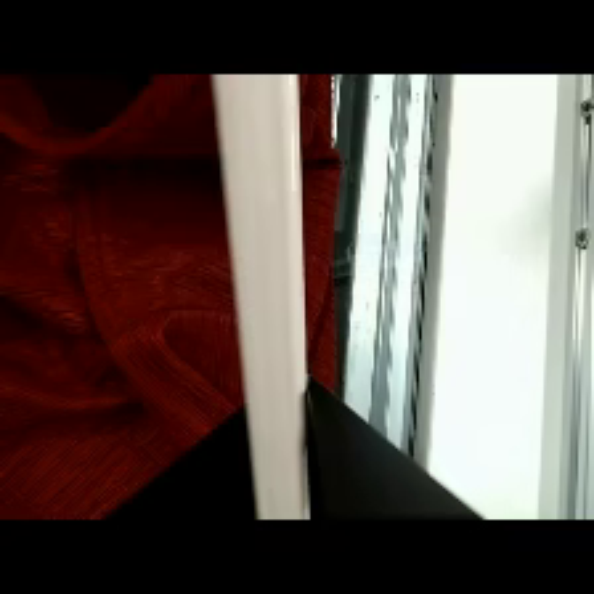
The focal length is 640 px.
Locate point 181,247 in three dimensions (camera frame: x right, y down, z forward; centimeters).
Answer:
(-3.7, -2.3, 24.7)

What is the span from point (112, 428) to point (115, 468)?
0.054ft

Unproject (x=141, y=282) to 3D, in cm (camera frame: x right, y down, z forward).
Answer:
(-5.1, -0.9, 24.1)

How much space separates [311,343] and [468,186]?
123mm

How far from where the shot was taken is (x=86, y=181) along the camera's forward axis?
0.24m

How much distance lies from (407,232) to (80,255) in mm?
157

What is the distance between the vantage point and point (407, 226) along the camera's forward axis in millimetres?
313

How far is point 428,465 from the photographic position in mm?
306

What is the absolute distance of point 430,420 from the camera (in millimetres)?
307

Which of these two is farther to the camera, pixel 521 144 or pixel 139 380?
pixel 521 144

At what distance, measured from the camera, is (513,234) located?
0.32 metres

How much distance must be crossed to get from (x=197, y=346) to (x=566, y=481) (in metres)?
0.21

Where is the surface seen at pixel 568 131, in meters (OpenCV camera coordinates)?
(0.152, -0.091, 0.331)

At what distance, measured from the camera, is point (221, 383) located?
0.24 meters

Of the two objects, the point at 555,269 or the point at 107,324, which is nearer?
the point at 107,324

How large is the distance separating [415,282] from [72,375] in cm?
16.5

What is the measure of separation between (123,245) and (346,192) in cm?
11.8

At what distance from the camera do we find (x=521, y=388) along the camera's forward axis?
31.8cm

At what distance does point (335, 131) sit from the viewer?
0.31m

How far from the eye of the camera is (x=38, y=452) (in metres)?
0.25
